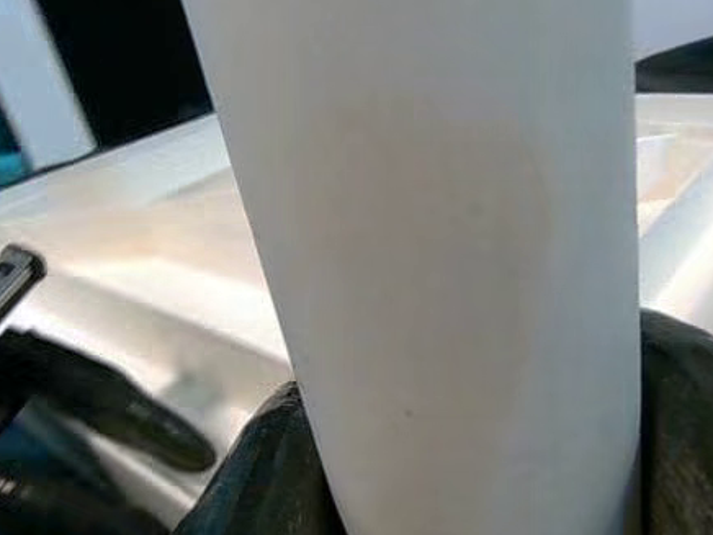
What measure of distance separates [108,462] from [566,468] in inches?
7.36

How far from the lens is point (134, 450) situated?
0.21 m

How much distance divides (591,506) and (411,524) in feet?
0.06

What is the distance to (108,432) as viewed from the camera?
0.694 ft

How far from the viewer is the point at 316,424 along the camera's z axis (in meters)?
0.07

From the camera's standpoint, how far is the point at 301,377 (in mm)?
65

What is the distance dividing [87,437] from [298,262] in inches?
7.27

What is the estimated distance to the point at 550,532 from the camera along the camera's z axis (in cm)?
6.1

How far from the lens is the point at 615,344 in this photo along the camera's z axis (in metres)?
0.06

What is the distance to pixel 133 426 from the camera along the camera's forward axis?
20.8cm

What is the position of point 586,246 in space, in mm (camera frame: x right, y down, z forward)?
(20, -2, 56)

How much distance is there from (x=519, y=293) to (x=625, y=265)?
0.039 feet

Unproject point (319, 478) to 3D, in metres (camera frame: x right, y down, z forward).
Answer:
(-0.004, 0.021, 0.065)

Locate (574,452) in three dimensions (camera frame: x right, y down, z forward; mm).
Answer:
(20, 17, 59)

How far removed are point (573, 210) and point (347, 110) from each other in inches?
0.80

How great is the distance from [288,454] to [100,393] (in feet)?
0.55

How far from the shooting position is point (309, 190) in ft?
0.18

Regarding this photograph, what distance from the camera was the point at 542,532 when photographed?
6.1 cm
